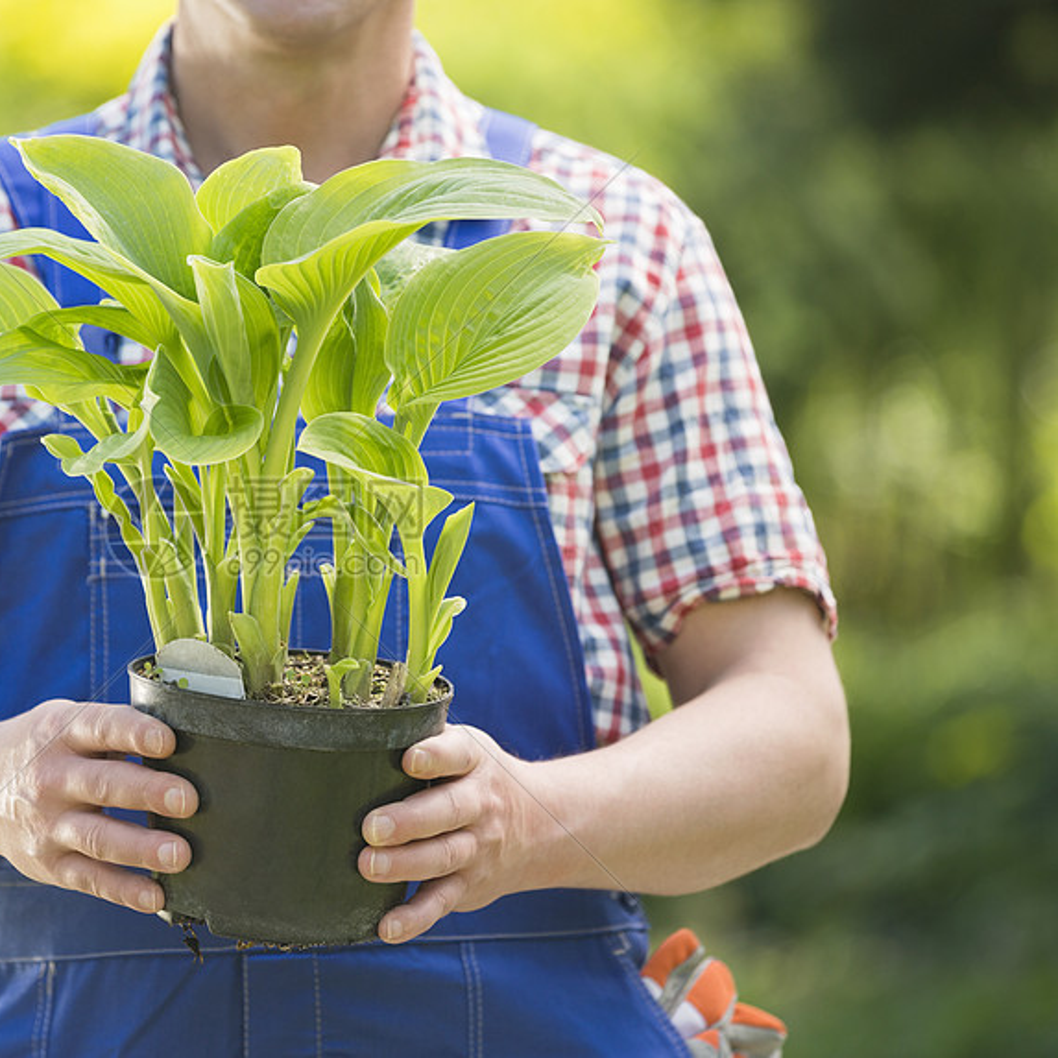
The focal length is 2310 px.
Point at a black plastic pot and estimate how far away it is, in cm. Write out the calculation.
Location: (283, 809)
Opposite edges: (246, 702), (324, 942)
Size in pixels = √((324 − 246)² + (942 − 702)²) = 252 px
True size ≈ 11.6 cm
Depth = focal length × true size ÷ size in pixels = 2310 × 11.6 ÷ 252 = 106.3 cm
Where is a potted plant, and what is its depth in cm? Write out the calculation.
Location: (240, 451)
Opposite edges: (240, 157), (312, 938)
Size in pixels = √((312 − 240)² + (938 − 157)²) = 784 px
True size ≈ 35.9 cm
Depth = focal length × true size ÷ size in pixels = 2310 × 35.9 ÷ 784 = 105.8 cm
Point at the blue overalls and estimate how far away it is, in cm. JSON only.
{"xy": [257, 994], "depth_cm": 121.7}
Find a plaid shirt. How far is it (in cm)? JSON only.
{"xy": [597, 407], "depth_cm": 130.1}
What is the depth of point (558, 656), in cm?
127.4
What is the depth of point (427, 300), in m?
1.047
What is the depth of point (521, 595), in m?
1.267
